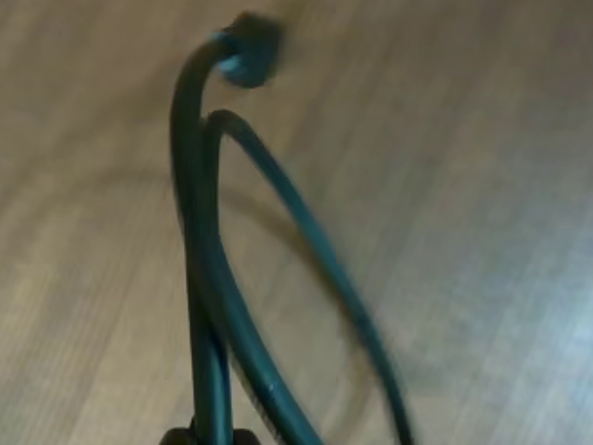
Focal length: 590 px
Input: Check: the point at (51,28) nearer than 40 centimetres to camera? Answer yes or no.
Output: Yes.
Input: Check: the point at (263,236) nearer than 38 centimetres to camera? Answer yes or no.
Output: Yes.
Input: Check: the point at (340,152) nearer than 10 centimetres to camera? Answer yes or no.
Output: No.
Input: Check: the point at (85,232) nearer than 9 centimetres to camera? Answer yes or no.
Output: No.
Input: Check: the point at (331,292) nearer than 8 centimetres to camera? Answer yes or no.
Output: No.
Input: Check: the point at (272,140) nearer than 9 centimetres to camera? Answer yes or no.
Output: No.
